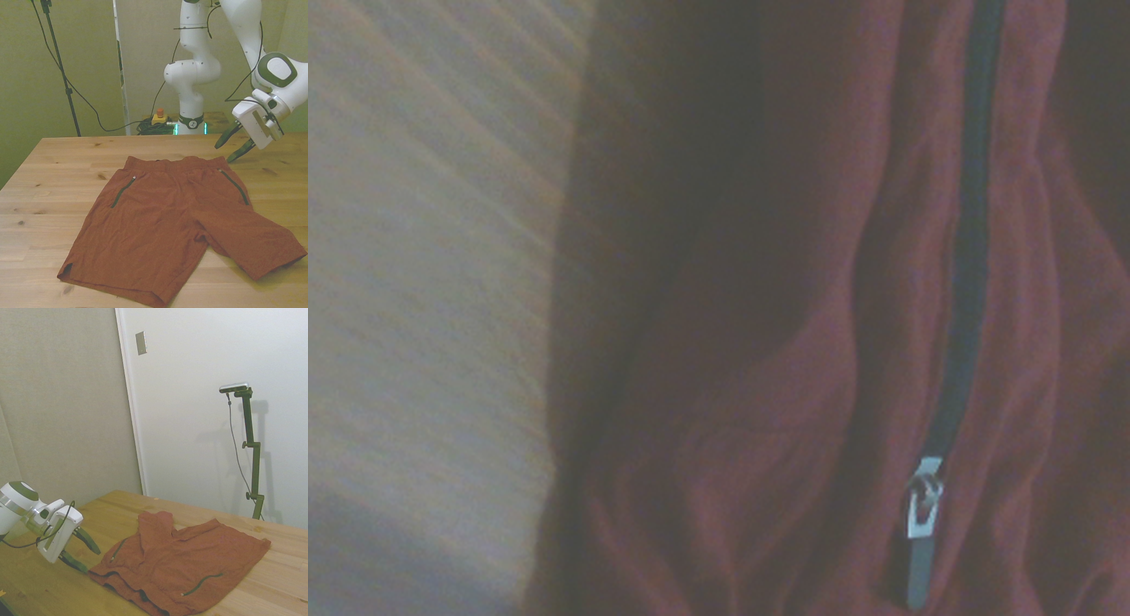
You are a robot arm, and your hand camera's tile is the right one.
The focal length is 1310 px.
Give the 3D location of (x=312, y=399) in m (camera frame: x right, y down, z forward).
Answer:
(-0.039, 0.009, 0.126)

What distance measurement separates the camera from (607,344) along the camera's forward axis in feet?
0.53

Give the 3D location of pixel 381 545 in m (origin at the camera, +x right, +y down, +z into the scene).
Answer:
(-0.035, 0.024, 0.133)

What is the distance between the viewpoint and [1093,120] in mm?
252

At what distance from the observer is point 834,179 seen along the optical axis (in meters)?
0.16

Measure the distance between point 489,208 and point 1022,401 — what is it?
9.2 cm

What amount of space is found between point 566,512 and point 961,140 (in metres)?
0.07

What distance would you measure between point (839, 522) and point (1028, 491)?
0.05m

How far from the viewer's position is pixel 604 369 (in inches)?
6.40

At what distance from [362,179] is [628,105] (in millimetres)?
44

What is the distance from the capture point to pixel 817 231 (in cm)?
15.7

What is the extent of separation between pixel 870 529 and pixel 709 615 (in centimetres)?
2.5

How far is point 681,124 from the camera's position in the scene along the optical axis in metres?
0.17

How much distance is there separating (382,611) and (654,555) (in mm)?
34

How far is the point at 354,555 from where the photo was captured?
130 mm

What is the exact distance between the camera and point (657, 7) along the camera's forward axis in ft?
0.55

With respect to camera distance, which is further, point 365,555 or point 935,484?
point 935,484

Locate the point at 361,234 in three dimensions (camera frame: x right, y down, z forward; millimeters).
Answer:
(-36, -7, 130)

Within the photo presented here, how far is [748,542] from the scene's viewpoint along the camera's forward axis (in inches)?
6.43
